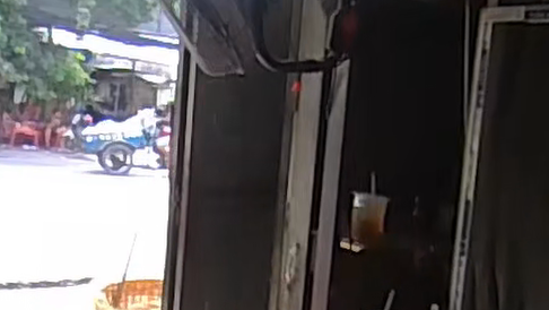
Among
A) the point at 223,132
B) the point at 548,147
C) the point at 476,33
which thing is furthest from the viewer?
the point at 223,132

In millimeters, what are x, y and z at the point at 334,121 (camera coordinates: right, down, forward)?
(180, -99, 2310)

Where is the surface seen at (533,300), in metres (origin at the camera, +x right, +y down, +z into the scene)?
(0.806, 0.453, 2.408)

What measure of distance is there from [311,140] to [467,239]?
24.82 inches

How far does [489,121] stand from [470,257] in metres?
0.46

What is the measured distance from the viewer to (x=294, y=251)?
2.79 metres

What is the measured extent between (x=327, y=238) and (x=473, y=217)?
0.59m

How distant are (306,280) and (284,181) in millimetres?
374

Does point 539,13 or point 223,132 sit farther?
point 223,132

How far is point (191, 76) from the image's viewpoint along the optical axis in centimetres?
296.1

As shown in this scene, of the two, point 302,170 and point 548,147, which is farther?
point 302,170

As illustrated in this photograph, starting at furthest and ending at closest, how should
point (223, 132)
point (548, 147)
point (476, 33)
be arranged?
point (223, 132)
point (476, 33)
point (548, 147)

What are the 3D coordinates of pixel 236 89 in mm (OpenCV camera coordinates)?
(-144, -246, 2891)

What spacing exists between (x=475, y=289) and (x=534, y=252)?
261mm

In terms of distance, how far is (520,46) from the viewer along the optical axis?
2.50m

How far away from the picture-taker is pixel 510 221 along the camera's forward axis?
248.9 cm

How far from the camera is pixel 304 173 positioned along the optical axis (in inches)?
109.57

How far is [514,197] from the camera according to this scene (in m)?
2.47

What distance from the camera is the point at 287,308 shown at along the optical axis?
9.253 feet

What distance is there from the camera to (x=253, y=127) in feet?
9.52

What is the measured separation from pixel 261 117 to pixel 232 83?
6.73 inches

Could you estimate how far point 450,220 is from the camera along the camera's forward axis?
2.73 metres

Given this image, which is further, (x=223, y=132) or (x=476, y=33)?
(x=223, y=132)
